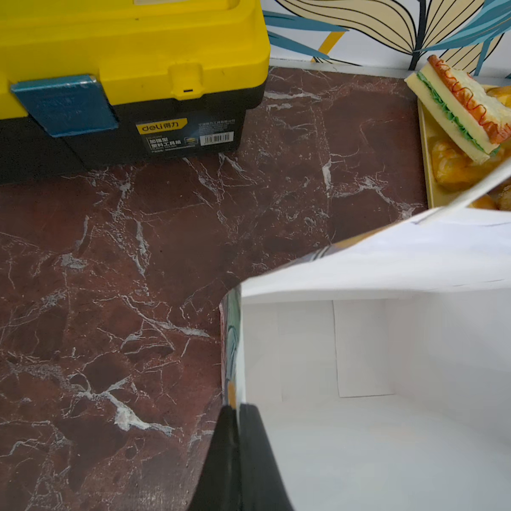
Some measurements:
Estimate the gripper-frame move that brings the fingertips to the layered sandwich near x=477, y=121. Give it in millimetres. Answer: right by 298, up by 65 and forward by 323
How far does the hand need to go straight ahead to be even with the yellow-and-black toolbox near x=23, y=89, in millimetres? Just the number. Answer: 190
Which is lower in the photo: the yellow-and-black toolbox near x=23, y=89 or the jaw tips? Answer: the jaw tips
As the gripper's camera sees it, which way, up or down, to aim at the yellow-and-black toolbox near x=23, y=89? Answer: up
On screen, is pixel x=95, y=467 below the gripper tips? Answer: yes
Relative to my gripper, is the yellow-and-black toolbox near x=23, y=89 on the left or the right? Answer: left
